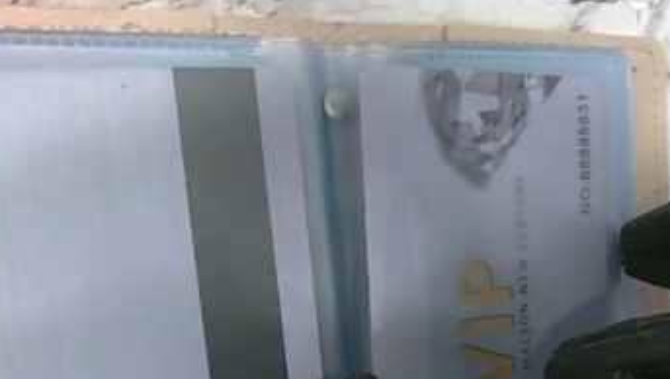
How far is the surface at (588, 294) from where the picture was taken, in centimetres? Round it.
18 centimetres.

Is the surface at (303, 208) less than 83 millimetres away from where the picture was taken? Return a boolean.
False

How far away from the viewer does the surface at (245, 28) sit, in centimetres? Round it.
16 centimetres.

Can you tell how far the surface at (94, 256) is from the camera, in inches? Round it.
6 inches.

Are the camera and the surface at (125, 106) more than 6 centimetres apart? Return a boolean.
True

